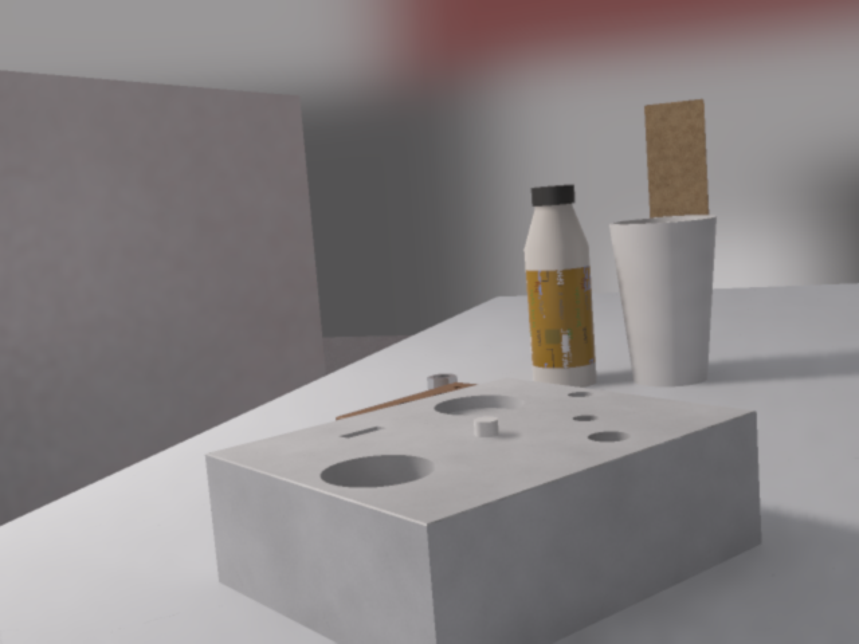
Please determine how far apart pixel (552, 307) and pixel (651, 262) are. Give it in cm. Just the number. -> 7.4
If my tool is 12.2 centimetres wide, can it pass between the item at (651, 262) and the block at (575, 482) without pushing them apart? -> Yes
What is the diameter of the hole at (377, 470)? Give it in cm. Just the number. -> 4.1
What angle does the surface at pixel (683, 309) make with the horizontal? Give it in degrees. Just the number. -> 85
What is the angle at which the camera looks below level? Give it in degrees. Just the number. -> 8
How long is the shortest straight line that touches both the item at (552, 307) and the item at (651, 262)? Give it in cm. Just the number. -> 1.6
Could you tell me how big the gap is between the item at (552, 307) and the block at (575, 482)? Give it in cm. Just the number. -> 22.0
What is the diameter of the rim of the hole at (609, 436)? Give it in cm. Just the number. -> 1.6
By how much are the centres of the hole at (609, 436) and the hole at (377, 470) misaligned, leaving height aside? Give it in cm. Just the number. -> 8.8
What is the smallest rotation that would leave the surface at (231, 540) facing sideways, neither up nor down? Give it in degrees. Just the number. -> 0
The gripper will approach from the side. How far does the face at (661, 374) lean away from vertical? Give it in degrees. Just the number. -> 6
